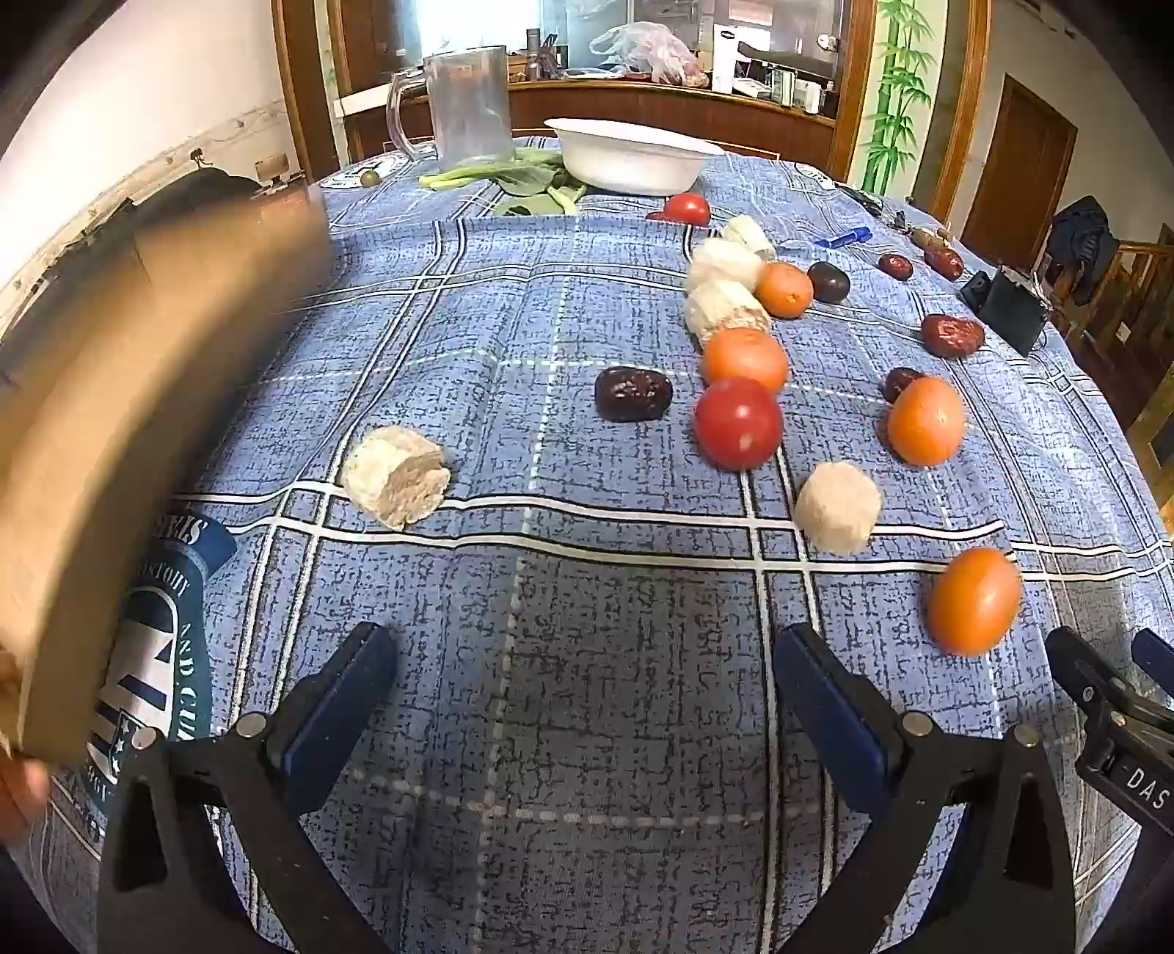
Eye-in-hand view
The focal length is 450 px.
Where is the white bowl at column 632, row 156 vertically in the frame compared to the red tomato at column 738, row 424, up or down? Format: JSON
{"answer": "up"}
To reach the red tomato at column 738, row 424, which is stationary, would the white bowl at column 632, row 156 move closer to the camera or farther from the camera? Format: JSON
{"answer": "closer"}
With respect to the red tomato at column 738, row 424, what is the relative position of the dark jujube at column 633, row 395 along the camera's left/right, up/down and forward/back axes? (Unit: inches) Positive means right and up and forward. Format: JSON
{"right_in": -1.1, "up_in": 0.5, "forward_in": 0.9}
Based on the image, is the dark jujube less than 1.4 inches across? Format: JSON
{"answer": true}
